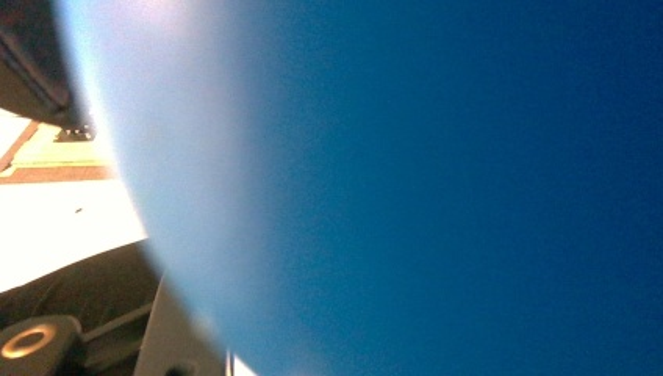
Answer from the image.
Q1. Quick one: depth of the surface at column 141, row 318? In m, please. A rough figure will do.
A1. The camera is 0.08 m from the surface at column 141, row 318.

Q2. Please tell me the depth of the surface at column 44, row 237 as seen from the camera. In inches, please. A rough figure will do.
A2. Roughly 40 in from the viewpoint.

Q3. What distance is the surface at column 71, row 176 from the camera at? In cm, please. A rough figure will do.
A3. It's about 116 cm away.

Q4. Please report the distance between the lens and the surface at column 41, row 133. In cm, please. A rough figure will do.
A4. The depth is 129 cm.

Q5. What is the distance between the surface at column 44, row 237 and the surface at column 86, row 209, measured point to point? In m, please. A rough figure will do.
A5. My estimate is 0.13 m.

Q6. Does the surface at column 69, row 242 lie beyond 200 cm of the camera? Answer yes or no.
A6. no

